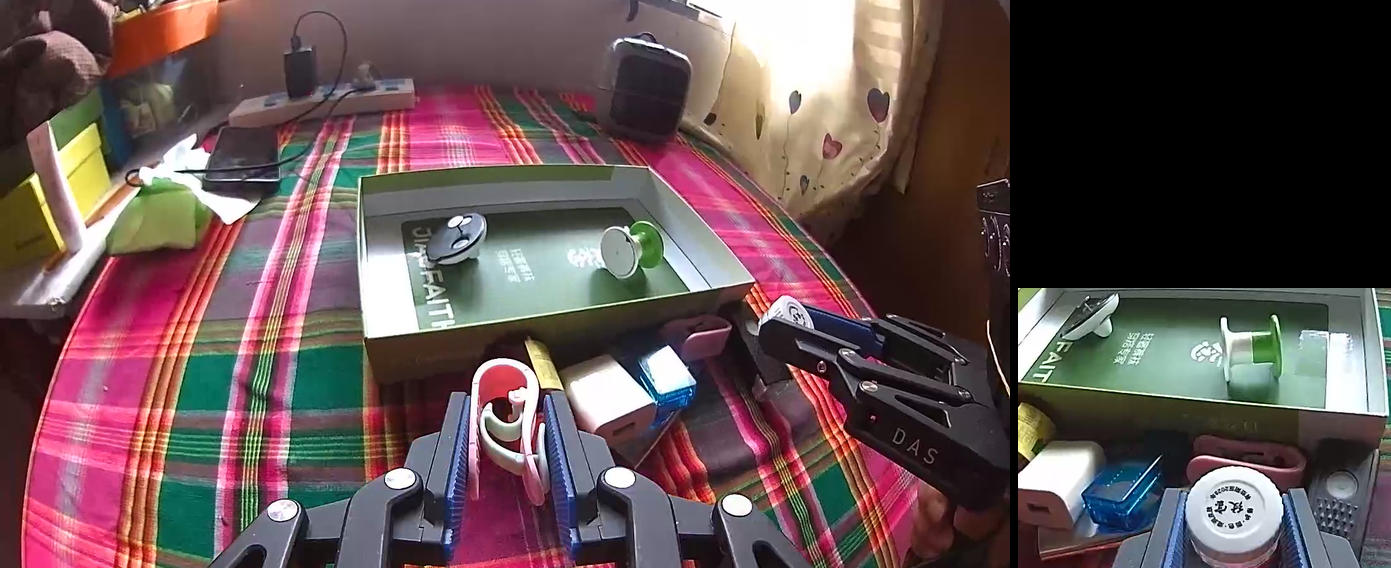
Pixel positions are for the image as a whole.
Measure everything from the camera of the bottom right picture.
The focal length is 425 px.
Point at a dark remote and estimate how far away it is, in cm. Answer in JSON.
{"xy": [1340, 493], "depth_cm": 15.5}
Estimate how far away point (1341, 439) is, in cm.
17.5
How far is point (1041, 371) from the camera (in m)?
0.252
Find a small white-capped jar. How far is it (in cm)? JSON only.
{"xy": [1232, 515], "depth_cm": 10.9}
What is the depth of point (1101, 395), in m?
0.186
